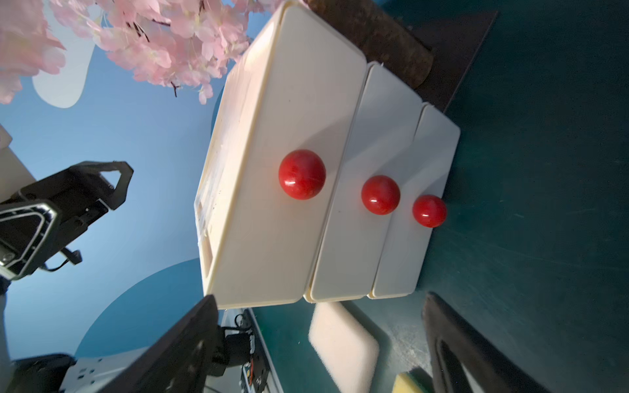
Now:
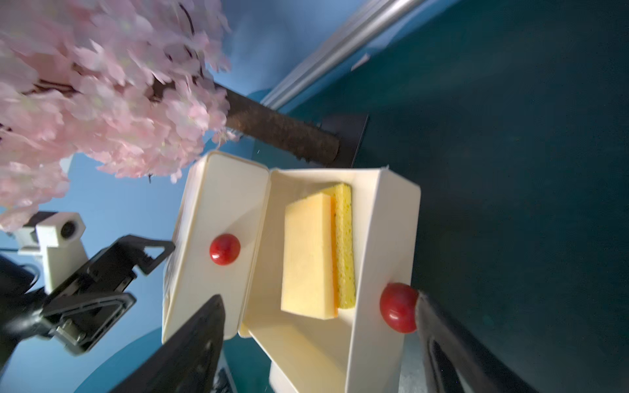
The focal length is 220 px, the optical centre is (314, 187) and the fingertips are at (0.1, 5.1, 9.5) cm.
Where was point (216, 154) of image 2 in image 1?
[295, 7]
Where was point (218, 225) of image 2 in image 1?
[293, 135]
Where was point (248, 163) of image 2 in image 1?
[337, 36]
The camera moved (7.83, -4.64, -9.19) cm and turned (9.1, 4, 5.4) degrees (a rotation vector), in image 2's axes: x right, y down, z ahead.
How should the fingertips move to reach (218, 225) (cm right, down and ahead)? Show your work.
Same point in image 1: (293, 135)
Lens distortion: small
Without the rotation = (293, 135) rotated by (-9.1, -4, -5.4) degrees = (275, 173)
Shift in x = 275 - 218 = 57 px
Pixels from centre = 275 - 314 = -39 px
Depth = (focal length * move right - pixels from centre * move ahead) / shift = (220 * 7.83 - (-39) * (-9.19)) / 57 = (1722.6 - 358.41) / 57 = 1364.19 / 57 = 23.9 cm
Right of the camera ≈ -10.5 cm
Down from the camera ≈ 3.9 cm
From the fingertips = (right, down, depth) - fingertips = (-10.5, 3.9, 23.9) - (0.1, 5.1, 9.5) = (-10.6, -1.2, 14.4) cm
Between the fingers? no
